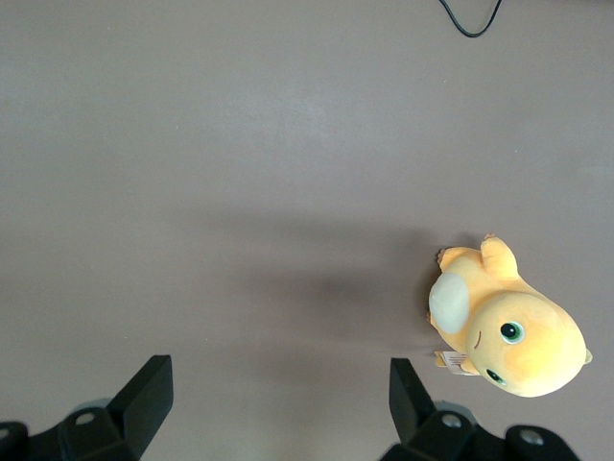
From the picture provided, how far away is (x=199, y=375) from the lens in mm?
623

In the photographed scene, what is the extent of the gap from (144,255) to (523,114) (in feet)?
1.950

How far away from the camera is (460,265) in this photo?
51.3 cm

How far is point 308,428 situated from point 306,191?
400mm

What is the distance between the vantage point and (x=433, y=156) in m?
0.553

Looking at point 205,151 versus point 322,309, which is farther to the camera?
point 322,309

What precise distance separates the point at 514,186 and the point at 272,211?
358 millimetres

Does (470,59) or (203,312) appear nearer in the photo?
(470,59)

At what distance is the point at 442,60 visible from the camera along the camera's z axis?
1.741 ft

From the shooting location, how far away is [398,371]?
0.131 m

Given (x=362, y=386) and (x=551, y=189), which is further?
(x=362, y=386)

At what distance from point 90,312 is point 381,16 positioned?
615 mm

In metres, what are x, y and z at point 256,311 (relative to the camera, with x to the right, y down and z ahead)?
(-0.089, 0.133, 0.603)

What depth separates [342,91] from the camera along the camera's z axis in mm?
537

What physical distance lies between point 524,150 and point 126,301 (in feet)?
2.101

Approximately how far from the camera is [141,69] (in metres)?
0.530

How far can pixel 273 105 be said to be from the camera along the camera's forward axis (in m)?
0.539

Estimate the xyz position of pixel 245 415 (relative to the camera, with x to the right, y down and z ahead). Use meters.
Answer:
(-0.113, 0.314, 0.639)

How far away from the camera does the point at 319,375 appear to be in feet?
2.057

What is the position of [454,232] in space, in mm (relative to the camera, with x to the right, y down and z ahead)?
(213, 8, 575)

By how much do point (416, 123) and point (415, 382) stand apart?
0.479 metres
